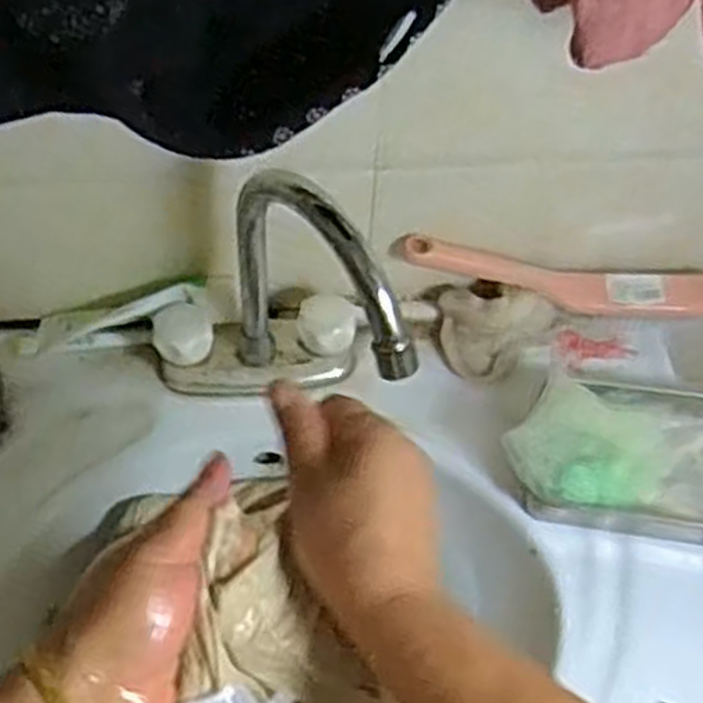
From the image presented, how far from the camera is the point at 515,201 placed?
0.667 meters

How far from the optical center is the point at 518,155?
2.087 feet

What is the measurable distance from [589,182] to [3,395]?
42.3 centimetres

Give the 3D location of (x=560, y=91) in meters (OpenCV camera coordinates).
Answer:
(0.124, -0.154, 0.595)

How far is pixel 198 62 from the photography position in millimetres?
388

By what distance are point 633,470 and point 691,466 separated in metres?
0.046

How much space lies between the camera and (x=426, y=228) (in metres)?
0.678

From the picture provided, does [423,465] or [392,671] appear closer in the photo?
[392,671]

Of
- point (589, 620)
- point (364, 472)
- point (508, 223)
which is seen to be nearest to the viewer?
point (364, 472)

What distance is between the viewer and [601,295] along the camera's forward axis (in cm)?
71.2

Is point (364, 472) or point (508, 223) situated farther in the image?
point (508, 223)

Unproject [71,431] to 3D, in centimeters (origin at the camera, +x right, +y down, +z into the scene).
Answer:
(-19.6, 5.6, 68.4)

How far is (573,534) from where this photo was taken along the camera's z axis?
0.646 metres

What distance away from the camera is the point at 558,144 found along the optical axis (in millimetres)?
628

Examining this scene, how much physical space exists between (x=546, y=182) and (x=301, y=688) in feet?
1.267

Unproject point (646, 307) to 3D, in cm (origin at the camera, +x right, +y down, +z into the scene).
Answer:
(21.1, -3.1, 71.1)

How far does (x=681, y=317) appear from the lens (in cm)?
72.1

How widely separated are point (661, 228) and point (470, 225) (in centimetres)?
13.4

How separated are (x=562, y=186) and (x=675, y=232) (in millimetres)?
100

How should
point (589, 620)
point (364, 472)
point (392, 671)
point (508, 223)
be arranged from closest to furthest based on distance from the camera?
point (392, 671) → point (364, 472) → point (589, 620) → point (508, 223)

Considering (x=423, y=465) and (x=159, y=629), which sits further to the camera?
(x=423, y=465)

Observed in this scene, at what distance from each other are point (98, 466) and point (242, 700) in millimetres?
339

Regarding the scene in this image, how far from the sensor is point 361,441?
1.344 feet
